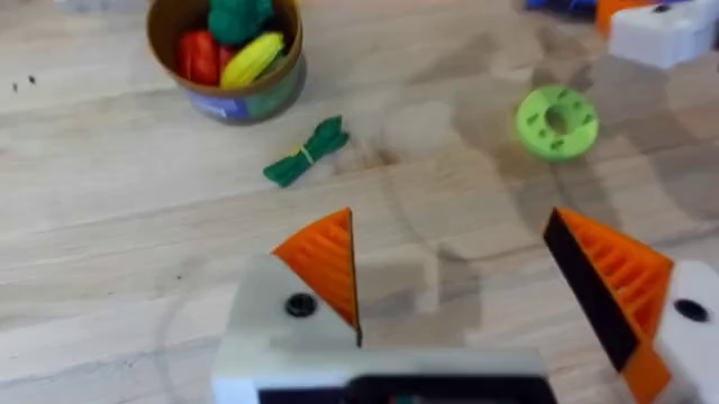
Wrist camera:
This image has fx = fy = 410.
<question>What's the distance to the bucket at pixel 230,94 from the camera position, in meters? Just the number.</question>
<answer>0.368</answer>
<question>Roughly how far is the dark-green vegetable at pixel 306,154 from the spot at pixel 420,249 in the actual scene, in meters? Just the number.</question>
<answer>0.158</answer>
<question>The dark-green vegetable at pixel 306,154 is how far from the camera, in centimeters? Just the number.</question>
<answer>42.8</answer>
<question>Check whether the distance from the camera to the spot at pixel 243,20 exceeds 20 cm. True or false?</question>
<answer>true</answer>
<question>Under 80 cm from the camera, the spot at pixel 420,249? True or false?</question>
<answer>true</answer>
